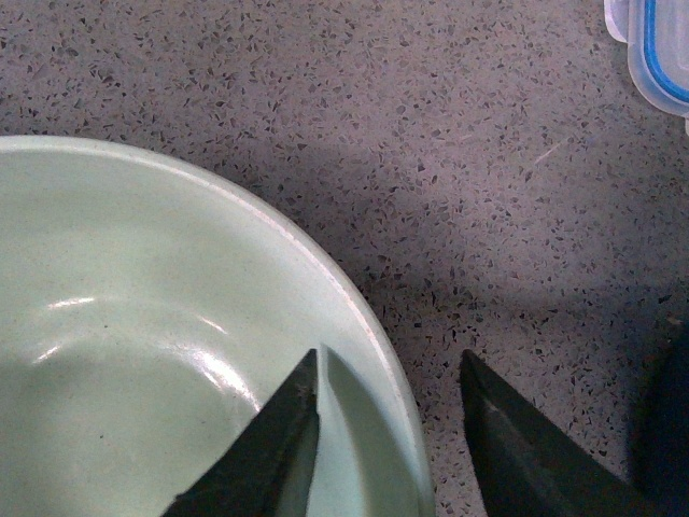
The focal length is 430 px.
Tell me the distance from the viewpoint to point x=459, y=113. ~15.0cm
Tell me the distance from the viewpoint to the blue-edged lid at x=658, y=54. ~15.6cm
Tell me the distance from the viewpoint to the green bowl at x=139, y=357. ~11.8cm
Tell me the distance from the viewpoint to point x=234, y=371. ~12.1cm
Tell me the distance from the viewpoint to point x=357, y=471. ~9.9cm
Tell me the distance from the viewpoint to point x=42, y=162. ~7.5cm
